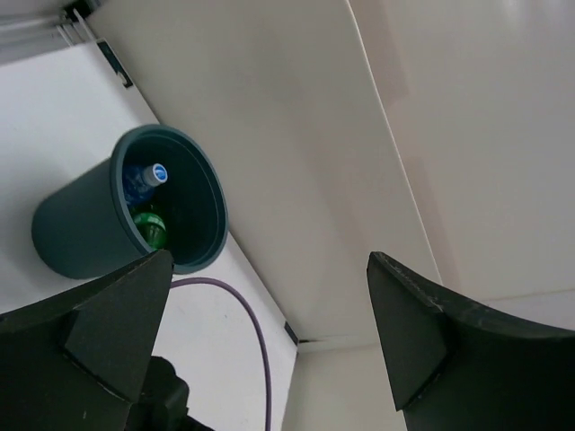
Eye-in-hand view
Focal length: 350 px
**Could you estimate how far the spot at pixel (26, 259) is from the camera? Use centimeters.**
It's about 54.3 cm away.

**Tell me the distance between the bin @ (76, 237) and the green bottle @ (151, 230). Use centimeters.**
Close to 11.1 cm.

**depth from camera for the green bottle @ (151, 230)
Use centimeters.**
Roughly 57.4 cm.

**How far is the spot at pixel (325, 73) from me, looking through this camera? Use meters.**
The spot at pixel (325, 73) sits about 0.736 m away.

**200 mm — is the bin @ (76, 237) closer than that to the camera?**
no

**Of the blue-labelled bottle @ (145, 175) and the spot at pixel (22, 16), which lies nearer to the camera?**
The blue-labelled bottle @ (145, 175) is nearer.

